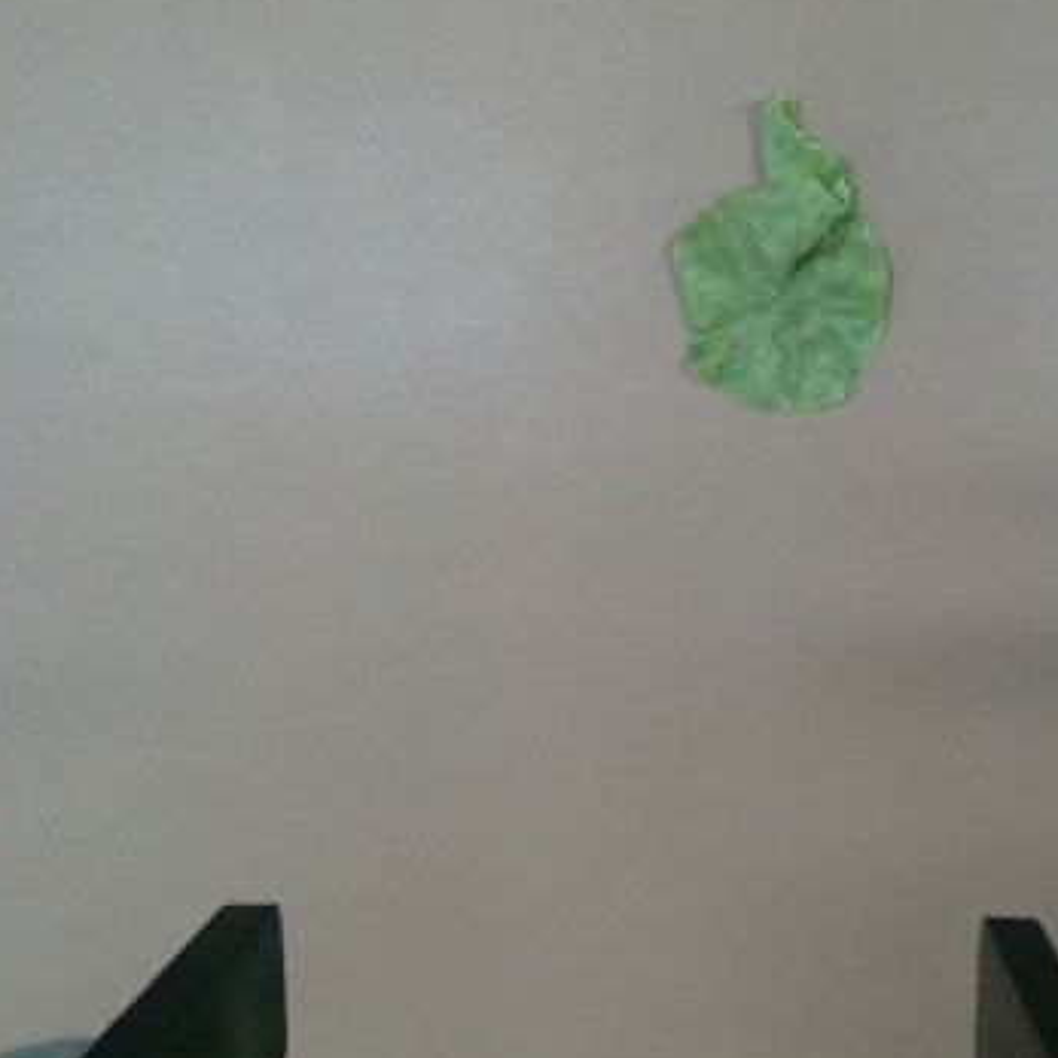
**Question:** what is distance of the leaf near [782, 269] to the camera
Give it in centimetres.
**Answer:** About 58.3 cm

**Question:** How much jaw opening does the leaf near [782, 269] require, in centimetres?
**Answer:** About 10.6 cm

